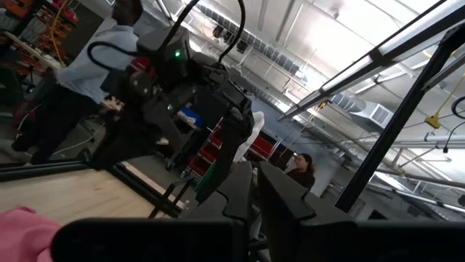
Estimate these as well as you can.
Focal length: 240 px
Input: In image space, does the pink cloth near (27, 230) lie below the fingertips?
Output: yes
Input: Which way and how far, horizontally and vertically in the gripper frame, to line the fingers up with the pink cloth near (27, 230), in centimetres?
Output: left by 31.7, down by 19.8
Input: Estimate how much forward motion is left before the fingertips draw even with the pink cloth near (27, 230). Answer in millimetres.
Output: 179
